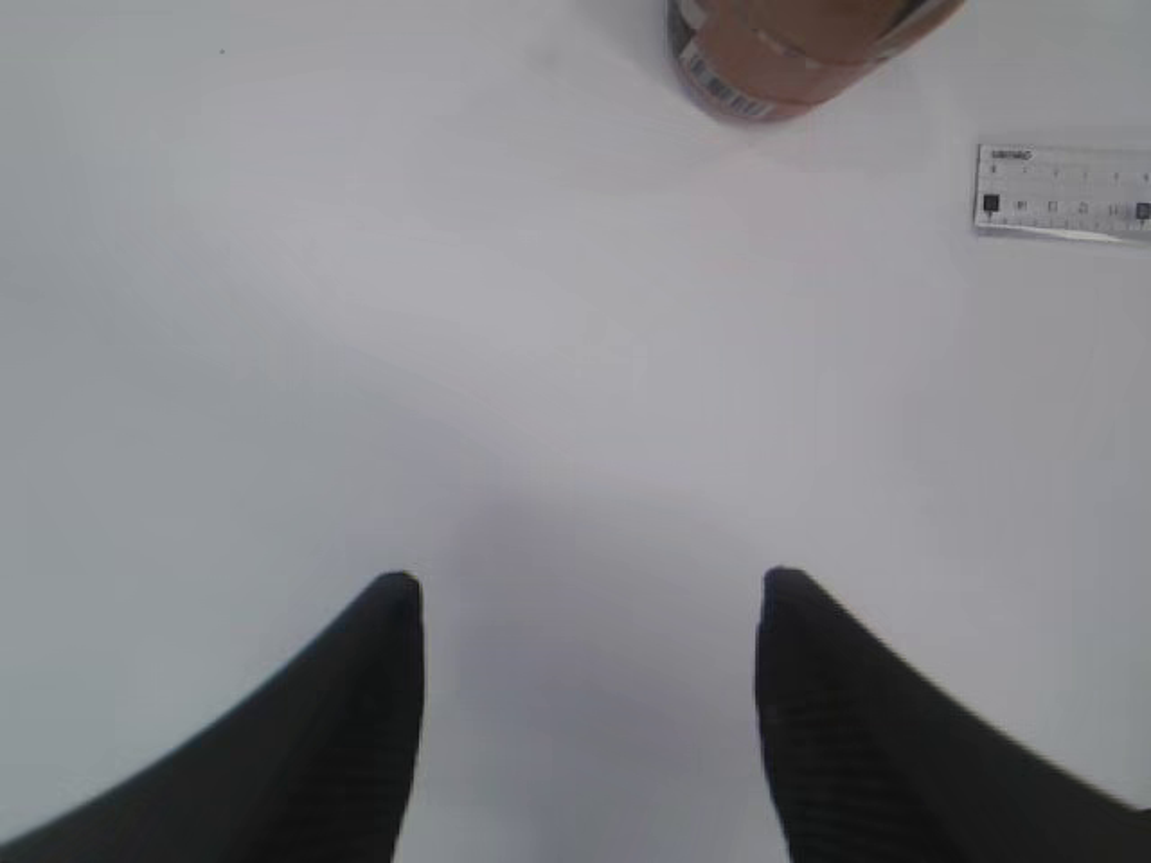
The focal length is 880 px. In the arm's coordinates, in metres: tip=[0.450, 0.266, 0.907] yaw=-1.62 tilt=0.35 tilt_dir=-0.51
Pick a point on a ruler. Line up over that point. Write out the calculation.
Ruler: at (1061, 193)
Going straight down, the gripper lands at: (508, 487)
Gap right in the image: about 0.172 m
Gap up in the image: about 0.090 m
Image right, in the arm's axes = (cos(yaw), sin(yaw)) = (cos(-1.62), sin(-1.62)) = (-0.049, -0.999)
Image up, in the arm's axes = (-sin(yaw), cos(yaw)) = (0.999, -0.049)
Move = gap right * image right + gap up * image up = 0.172 * (-0.049, -0.999) + 0.090 * (0.999, -0.049) = (0.081, -0.176) m
Target = tip + move = (0.450, 0.266) + (0.081, -0.176) = (0.531, 0.090) m
Length of the move = sqrt(0.081^2 + (-0.176)^2) = 0.194 m
Lined up to begin with (within 0.02 m)? 0.194 >= 0.02, so no
